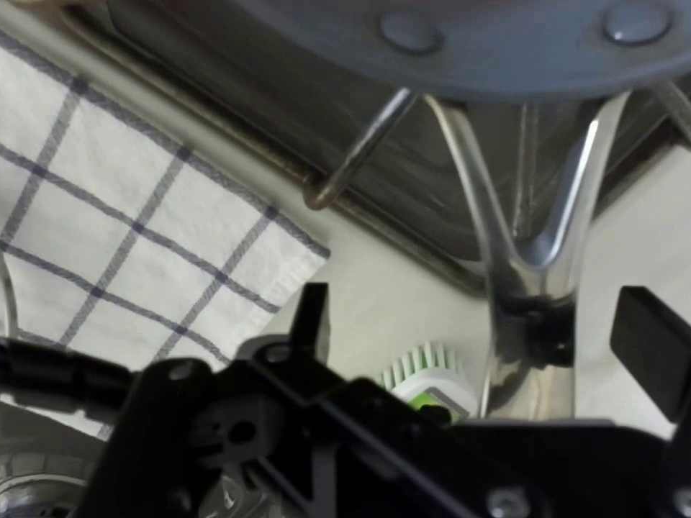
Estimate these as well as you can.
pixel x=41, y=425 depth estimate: 11.7 inches
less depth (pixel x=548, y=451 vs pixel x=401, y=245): Pixel x=548, y=451
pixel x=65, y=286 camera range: 9.0 inches
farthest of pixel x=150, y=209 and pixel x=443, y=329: Pixel x=443, y=329
